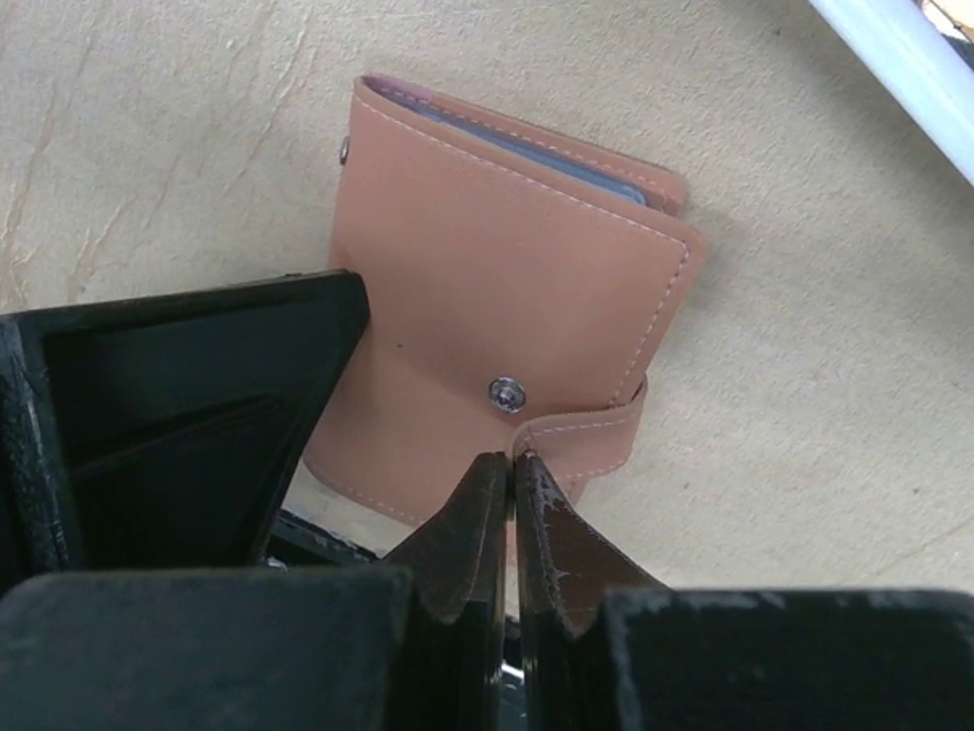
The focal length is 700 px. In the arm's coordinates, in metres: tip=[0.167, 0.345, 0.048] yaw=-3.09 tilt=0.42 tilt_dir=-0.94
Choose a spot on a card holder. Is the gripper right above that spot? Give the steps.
Card holder: at (526, 271)
Going straight down, the gripper lands at: (534, 427)
Gap right in the image ≈ -0.002 m
Gap up in the image ≈ 0.038 m
Image right, in the arm's axes = (cos(yaw), sin(yaw)) = (cos(-3.09), sin(-3.09)) = (-0.999, -0.052)
Image up, in the arm's axes = (-sin(yaw), cos(yaw)) = (0.052, -0.999)
Move = gap right * image right + gap up * image up = -0.002 * (-0.999, -0.052) + 0.038 * (0.052, -0.999) = (0.004, -0.038) m
Goal = tip + move = (0.167, 0.345) + (0.004, -0.038) = (0.171, 0.307) m
Distance to move = sqrt(0.004^2 + (-0.038)^2) = 0.038 m
Lined up (within 0.02 m)? 0.038 >= 0.02, so no
